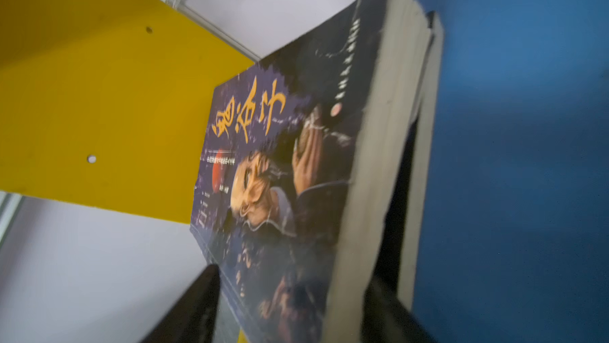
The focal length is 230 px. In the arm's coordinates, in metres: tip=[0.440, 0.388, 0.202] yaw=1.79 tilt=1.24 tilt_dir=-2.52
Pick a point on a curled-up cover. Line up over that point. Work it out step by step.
Curled-up cover: at (272, 188)
Spot straight below the gripper: (285, 276)
Error right in the picture ≈ 0.000 m
Error up in the picture ≈ 0.035 m
Picture right, in the arm's axes = (cos(yaw), sin(yaw)) = (cos(1.79), sin(1.79)) = (-0.217, 0.976)
Picture up, in the arm's axes = (-sin(yaw), cos(yaw)) = (-0.976, -0.217)
Move = error right × picture right + error up × picture up = 0.000 × (-0.217, 0.976) + 0.035 × (-0.976, -0.217) = (-0.034, -0.008) m
Goal = tip + move = (0.440, 0.388) + (-0.034, -0.008) = (0.406, 0.380) m
Length of the move = √((-0.034)² + (-0.008)²) = 0.035 m
Lined up already (within 0.02 m)? 0.035 ≥ 0.02, so no
